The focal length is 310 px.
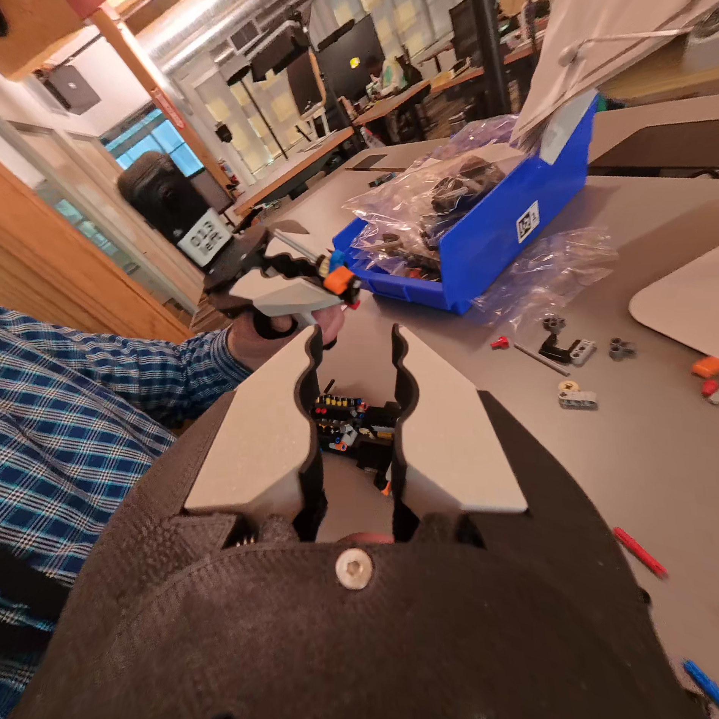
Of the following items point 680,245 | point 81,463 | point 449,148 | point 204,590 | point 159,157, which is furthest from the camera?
point 449,148

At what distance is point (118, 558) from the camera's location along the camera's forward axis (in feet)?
0.177

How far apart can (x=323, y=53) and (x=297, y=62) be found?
4299mm

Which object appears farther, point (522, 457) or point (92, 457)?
point (92, 457)

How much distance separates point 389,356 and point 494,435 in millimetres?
291

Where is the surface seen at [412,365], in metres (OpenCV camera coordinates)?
(0.018, 0.002, 0.105)

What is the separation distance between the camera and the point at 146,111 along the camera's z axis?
185.28 inches

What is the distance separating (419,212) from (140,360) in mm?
384

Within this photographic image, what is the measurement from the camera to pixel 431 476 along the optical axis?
6.8 cm

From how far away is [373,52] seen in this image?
15.968 ft

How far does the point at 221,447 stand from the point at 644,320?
0.312m

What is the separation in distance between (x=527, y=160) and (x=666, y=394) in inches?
9.83

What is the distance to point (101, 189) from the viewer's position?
3932 mm

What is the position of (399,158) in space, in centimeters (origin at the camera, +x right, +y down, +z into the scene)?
(13.9, -70.0, 106.1)

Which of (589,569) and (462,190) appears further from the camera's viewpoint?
(462,190)

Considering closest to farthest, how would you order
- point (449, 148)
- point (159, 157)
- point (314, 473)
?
1. point (314, 473)
2. point (159, 157)
3. point (449, 148)

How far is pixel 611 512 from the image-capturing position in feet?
0.589

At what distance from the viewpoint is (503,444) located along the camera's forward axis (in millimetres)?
76

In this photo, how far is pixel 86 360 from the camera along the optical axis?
1.120 ft

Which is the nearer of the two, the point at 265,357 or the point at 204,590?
the point at 204,590

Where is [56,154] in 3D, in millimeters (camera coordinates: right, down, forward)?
(-3485, -2356, 3488)

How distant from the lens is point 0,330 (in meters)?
0.278

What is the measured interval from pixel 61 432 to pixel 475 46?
5.785 m
